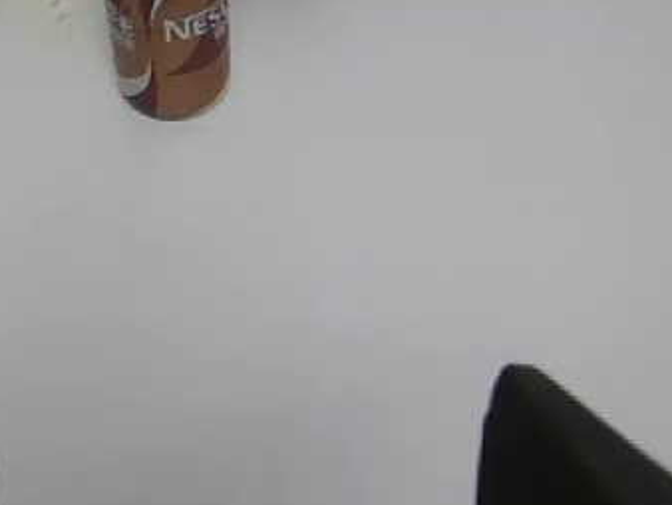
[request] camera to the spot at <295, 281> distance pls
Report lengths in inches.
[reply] 16.0
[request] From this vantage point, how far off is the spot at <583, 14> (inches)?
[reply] 20.3
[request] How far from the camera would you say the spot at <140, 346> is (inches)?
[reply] 15.1
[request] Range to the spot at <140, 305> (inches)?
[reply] 15.6
